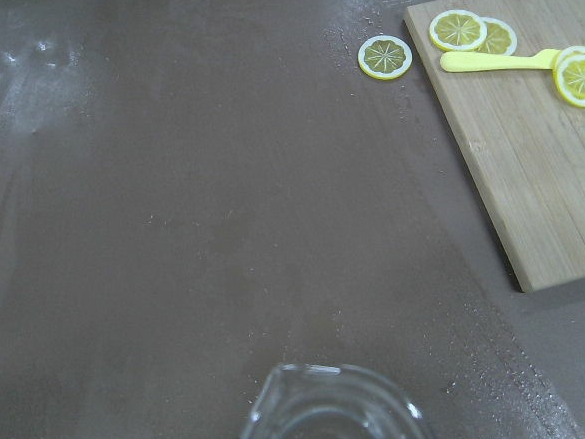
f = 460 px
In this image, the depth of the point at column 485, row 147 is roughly 44.9 centimetres.
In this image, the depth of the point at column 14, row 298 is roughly 42.0 centimetres.
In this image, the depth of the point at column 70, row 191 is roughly 45.6 centimetres.
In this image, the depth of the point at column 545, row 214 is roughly 42.5 centimetres.
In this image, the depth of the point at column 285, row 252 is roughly 43.3 centimetres.
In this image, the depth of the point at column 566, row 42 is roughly 49.1 centimetres.
